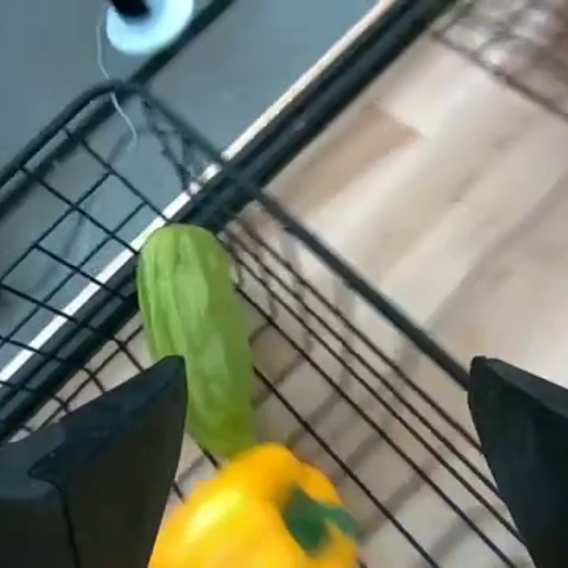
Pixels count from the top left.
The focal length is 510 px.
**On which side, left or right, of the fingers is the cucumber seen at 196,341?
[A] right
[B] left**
[B]

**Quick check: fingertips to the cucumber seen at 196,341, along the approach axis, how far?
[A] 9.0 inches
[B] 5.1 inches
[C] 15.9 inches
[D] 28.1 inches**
[B]

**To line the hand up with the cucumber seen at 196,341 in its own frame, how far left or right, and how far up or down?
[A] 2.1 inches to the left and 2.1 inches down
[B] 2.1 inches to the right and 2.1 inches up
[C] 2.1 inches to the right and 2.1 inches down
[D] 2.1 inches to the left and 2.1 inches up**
[A]

